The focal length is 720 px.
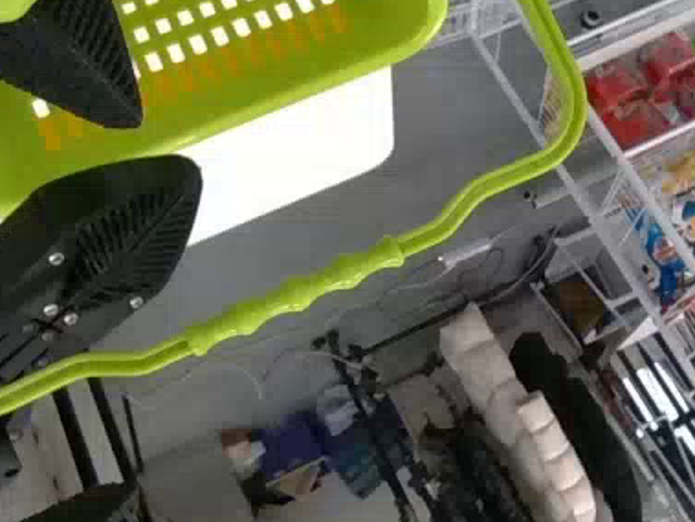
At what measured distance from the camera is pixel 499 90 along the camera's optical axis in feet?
7.57

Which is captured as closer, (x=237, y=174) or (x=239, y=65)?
(x=239, y=65)

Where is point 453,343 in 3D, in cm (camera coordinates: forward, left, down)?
(323.2, -48.5, 37.6)

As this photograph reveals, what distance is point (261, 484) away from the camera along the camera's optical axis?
4.32m

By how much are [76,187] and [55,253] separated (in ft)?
0.08

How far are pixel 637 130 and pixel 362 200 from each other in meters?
1.18

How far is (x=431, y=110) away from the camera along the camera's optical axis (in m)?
2.26

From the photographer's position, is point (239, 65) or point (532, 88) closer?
point (239, 65)

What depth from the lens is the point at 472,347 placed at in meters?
3.21

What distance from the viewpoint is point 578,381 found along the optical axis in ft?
10.52

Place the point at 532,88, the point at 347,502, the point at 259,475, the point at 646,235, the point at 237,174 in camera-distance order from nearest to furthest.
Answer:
the point at 237,174
the point at 646,235
the point at 532,88
the point at 259,475
the point at 347,502

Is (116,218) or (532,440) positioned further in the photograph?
(532,440)

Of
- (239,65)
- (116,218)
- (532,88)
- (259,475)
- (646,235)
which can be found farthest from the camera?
(259,475)

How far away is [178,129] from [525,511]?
3.24 meters

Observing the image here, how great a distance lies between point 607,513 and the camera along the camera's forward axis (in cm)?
294.9

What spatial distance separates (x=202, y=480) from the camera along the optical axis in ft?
12.17

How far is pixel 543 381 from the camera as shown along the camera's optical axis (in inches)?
129.01

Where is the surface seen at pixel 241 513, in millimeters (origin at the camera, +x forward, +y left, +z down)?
(3663, 537, 1289)

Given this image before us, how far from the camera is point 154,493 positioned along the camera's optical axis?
3.66m

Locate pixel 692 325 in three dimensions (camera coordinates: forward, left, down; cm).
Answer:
(139.5, -70.1, 13.0)

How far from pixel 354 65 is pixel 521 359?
124.14 inches

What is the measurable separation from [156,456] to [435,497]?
4.836 feet

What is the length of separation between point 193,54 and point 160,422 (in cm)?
319.2
